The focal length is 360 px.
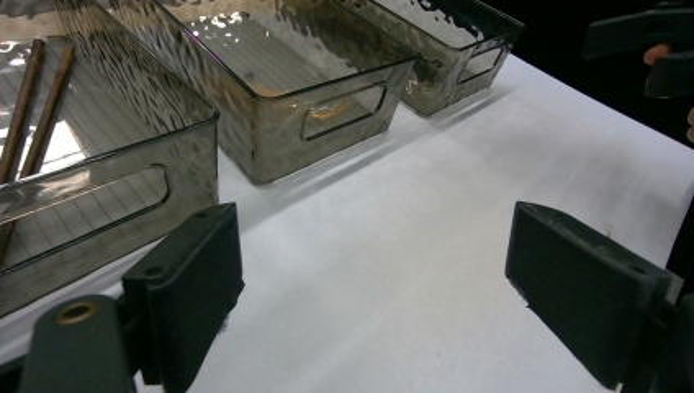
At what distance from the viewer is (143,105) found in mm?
258

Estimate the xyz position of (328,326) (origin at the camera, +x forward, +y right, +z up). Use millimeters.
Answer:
(202, -11, -74)

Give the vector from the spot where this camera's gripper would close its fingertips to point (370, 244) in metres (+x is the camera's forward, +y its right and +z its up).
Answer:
(0.133, 0.007, -0.026)

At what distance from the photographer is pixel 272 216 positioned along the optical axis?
245mm

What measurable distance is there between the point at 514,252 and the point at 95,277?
20.9 cm

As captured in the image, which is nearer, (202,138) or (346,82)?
(202,138)

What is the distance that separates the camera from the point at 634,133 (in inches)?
17.85

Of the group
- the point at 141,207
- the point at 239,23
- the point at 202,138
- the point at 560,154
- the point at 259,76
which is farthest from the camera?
the point at 239,23

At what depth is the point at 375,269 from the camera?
0.234 m

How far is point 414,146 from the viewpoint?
1.096 feet

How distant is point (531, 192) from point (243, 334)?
0.273m

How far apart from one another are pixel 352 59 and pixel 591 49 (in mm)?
198

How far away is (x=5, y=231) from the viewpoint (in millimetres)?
193

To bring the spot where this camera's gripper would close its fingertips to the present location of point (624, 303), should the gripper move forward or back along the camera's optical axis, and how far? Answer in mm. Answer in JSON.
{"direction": "back", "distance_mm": 55}

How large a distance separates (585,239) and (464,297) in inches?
7.23

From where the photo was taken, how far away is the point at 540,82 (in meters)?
0.496

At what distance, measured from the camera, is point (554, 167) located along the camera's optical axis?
360 mm

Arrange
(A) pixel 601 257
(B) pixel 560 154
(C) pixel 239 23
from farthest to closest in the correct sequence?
1. (C) pixel 239 23
2. (B) pixel 560 154
3. (A) pixel 601 257

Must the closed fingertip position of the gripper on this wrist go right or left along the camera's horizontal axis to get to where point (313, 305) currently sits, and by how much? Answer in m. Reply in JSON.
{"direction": "left", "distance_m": 0.029}

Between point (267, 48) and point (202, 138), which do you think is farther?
point (267, 48)

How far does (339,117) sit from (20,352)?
26.8 centimetres

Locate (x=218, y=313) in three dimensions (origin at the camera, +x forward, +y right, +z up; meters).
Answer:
(0.081, -0.029, -0.027)

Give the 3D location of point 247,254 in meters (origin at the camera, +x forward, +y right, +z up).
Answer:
(0.222, -0.062, -0.036)

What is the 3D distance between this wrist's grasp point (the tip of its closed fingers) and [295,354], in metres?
0.113

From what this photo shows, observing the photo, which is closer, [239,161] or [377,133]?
[239,161]

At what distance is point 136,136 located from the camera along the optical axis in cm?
26.2

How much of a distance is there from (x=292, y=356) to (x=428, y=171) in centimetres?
19.3
